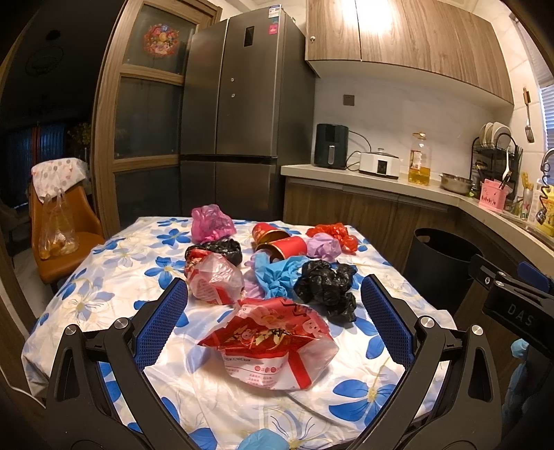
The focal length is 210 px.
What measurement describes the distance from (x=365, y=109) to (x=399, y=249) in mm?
1050

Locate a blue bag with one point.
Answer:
(277, 277)

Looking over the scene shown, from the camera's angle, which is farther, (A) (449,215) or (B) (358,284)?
(A) (449,215)

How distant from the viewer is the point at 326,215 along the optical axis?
3.661 feet

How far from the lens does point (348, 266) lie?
34.5 centimetres

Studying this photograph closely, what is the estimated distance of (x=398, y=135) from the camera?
127.5 centimetres

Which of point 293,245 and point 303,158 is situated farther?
point 303,158

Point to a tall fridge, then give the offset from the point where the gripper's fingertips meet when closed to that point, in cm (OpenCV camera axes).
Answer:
(239, 114), offset (-18.9, -60.4, 89.7)

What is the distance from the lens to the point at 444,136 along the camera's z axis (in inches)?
43.23

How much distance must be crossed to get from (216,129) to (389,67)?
3.807 ft

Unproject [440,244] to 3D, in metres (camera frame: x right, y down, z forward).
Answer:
(0.518, 0.077, 0.507)

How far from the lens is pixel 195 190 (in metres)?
1.309

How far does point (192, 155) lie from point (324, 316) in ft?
4.180

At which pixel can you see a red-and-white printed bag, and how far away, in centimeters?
(274, 346), 19.5 centimeters

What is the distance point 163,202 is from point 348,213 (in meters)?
1.213

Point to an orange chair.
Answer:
(89,242)

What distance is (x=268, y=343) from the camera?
0.644ft

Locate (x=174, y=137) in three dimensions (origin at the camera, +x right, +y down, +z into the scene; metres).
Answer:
(-0.728, -0.603, 1.332)

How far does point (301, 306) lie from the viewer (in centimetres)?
21.6

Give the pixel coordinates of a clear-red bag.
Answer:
(215,280)

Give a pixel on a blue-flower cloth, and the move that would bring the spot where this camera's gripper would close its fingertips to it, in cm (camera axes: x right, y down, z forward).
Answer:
(104,277), offset (-31.8, 7.2, 15.8)

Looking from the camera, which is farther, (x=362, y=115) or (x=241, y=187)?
(x=362, y=115)

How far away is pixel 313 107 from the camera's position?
1455 mm
